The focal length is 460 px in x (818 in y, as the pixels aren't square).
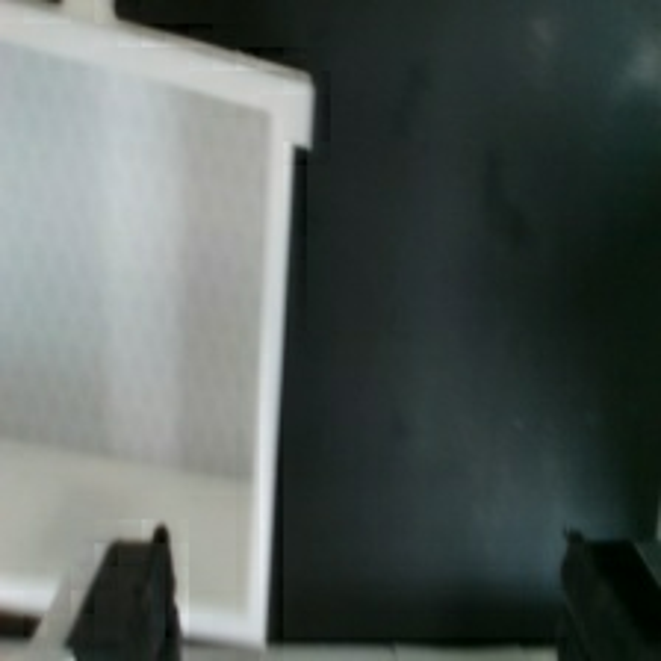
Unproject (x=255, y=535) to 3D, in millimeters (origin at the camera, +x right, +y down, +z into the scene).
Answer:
(-21, 31, 124)

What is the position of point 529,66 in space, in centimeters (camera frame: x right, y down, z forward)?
(6.3, -4.7, 15.1)

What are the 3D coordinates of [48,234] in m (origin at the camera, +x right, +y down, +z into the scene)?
(-0.091, -0.016, 0.148)

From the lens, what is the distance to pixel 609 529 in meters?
0.183

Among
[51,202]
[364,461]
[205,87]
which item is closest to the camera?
[205,87]

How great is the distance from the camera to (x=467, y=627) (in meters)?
0.186

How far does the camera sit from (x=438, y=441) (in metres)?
0.171

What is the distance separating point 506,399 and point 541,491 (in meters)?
0.027

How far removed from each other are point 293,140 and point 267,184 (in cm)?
4.5

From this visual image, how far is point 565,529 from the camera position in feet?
0.594

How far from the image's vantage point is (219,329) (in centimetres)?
15.7

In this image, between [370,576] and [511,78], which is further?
[370,576]

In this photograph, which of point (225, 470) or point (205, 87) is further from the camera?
point (225, 470)

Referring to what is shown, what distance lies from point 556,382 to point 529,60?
65 millimetres

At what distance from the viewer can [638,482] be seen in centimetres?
18.0

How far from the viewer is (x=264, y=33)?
144 millimetres

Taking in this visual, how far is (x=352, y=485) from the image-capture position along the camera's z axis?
171 mm

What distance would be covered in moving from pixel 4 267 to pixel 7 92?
3.1 cm

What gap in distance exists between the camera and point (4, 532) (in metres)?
0.140

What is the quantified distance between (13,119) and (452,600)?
178 millimetres

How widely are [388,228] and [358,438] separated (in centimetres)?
4.4

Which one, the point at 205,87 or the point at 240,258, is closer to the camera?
the point at 205,87

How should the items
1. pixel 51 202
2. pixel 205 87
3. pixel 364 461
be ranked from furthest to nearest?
pixel 364 461
pixel 51 202
pixel 205 87
